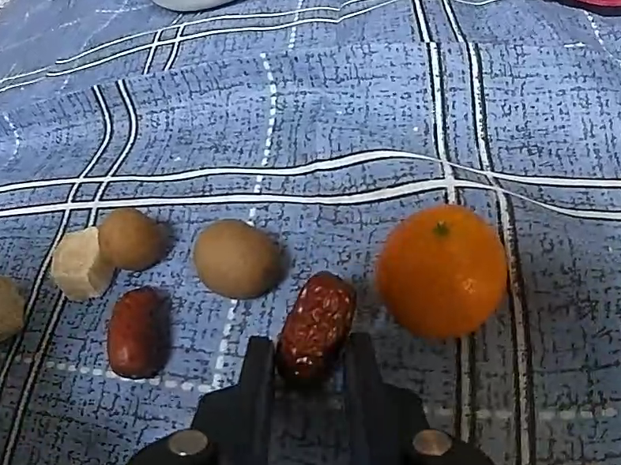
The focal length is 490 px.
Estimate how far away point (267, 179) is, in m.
0.167
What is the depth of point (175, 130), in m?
0.201
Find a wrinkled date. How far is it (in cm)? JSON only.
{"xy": [317, 316], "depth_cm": 11.1}
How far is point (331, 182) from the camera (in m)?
0.159
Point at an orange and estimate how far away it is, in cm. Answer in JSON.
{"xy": [442, 269], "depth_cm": 10.3}
